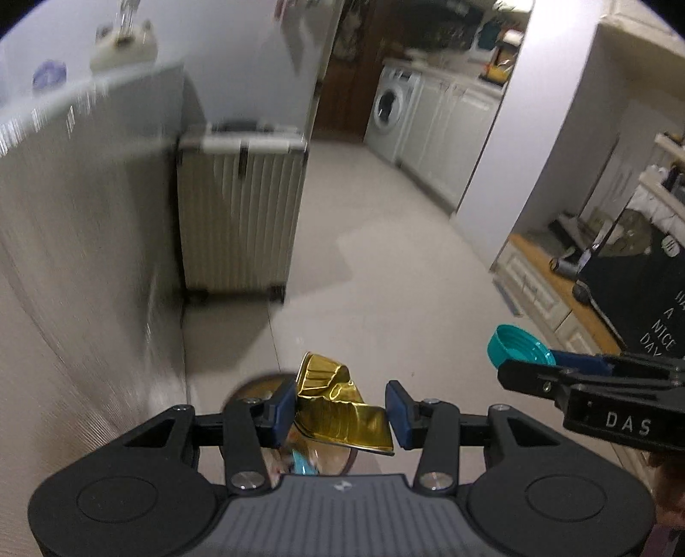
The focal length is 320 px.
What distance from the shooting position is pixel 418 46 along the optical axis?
7.313 ft

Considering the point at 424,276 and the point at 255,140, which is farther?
the point at 424,276

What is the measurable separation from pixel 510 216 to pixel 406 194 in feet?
2.797

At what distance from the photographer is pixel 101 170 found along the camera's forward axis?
9.22 inches

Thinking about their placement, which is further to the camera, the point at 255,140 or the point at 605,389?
the point at 255,140

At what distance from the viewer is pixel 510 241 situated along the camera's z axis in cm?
142.6

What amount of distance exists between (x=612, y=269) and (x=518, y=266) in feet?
1.636

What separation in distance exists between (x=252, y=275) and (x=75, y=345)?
2.638 ft

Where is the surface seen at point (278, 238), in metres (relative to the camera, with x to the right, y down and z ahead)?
(-0.186, -0.219, 0.911)

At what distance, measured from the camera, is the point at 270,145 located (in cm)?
70.4

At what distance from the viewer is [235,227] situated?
2.739ft

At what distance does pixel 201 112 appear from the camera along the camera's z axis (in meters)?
0.738

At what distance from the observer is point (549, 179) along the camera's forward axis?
3.931ft

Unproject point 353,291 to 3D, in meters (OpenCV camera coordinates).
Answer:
(0.044, -0.084, 1.214)

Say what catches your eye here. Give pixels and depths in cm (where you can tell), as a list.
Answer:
- crumpled gold foil wrapper (338, 407): 14.0 cm
- cap (513, 349)
- round bin (253, 386): 57.3 cm

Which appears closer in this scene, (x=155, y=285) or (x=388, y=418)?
(x=388, y=418)

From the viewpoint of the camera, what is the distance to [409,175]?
2285 mm

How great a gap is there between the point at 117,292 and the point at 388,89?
2.733 metres
